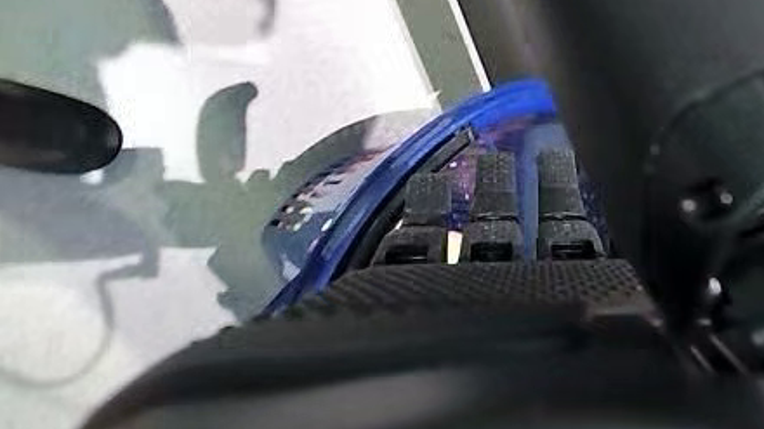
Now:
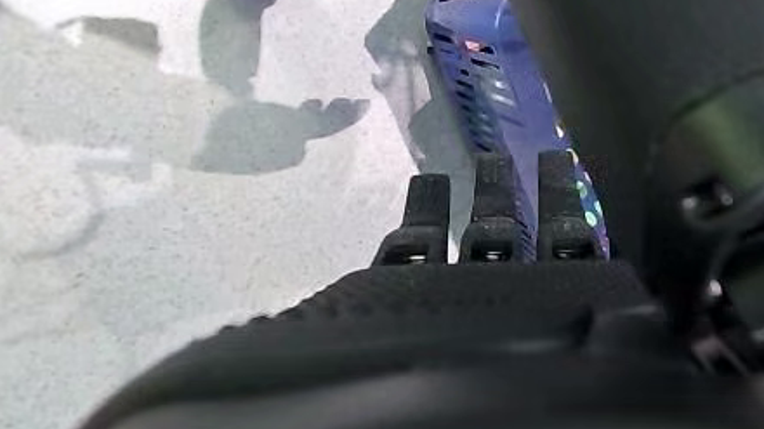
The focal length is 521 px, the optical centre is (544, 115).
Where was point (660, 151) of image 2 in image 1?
on the gripper
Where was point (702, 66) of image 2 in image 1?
on the gripper
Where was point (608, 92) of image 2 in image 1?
on the gripper
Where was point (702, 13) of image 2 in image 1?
on the gripper
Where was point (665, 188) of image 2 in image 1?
on the gripper
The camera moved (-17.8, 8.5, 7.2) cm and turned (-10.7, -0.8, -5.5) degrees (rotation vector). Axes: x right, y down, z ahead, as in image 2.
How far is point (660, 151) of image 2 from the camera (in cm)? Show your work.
Same point in image 1: it moves with the camera, so can't triangulate
Depth by eye ≈ 5.7 cm
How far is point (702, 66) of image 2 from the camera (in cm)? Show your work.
Same point in image 1: it moves with the camera, so can't triangulate
Depth by eye ≈ 5.6 cm
